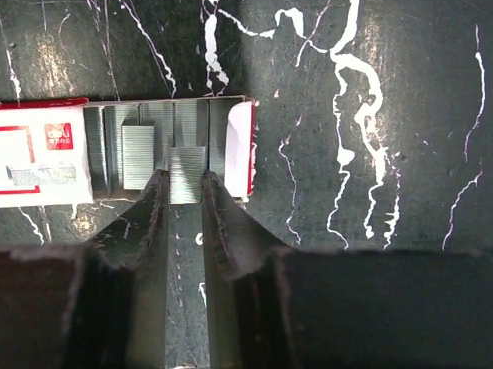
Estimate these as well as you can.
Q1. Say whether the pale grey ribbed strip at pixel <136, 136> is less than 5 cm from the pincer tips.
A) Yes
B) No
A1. A

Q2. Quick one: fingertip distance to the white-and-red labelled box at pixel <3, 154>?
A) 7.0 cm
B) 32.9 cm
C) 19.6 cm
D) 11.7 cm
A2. A

